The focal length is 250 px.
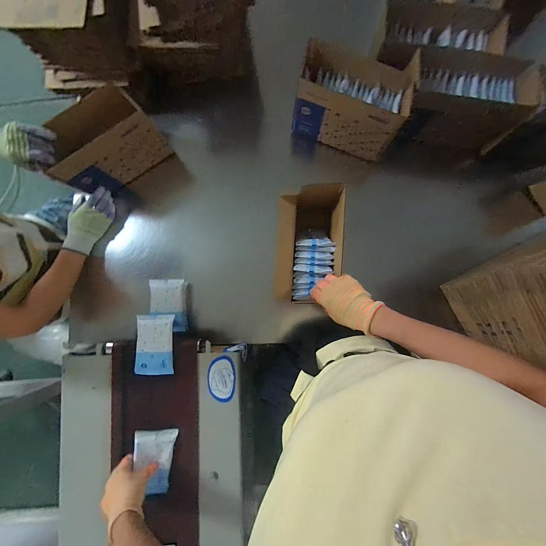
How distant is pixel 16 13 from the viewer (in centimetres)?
48.0

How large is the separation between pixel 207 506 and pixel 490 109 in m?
1.069

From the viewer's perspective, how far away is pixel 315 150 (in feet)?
2.241

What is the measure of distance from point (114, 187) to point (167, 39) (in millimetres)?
361

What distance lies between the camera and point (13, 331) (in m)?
0.576

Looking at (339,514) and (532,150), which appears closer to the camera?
(339,514)

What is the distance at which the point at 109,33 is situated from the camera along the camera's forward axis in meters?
0.528

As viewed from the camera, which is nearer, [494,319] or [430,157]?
[494,319]

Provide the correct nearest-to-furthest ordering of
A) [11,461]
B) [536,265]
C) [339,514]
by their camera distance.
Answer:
[339,514] → [536,265] → [11,461]

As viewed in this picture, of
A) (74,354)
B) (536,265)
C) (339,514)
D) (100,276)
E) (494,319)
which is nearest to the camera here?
(339,514)

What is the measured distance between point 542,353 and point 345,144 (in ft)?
1.955

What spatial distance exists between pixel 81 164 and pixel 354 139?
2.099 feet

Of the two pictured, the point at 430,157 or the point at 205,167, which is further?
the point at 205,167

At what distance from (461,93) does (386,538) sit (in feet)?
2.507

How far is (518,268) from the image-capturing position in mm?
437

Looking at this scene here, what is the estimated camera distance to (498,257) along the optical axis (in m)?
0.495

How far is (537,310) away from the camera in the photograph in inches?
16.71

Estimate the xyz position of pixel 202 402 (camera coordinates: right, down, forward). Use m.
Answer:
(-0.159, 0.292, 0.559)

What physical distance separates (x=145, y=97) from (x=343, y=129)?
500mm

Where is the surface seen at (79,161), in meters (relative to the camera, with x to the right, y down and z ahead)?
(-0.428, -0.246, 0.547)

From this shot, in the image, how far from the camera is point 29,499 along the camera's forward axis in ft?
3.137

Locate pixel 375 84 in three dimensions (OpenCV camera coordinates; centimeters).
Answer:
(22.6, -41.5, 54.4)

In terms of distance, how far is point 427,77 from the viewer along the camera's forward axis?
548 mm
